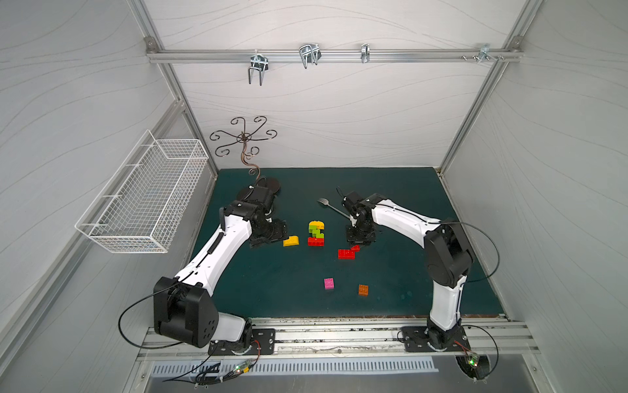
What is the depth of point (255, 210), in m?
0.577
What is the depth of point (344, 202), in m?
0.797
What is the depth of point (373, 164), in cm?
124.8
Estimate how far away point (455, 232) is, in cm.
52.4
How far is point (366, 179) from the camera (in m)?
1.227
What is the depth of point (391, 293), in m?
0.851
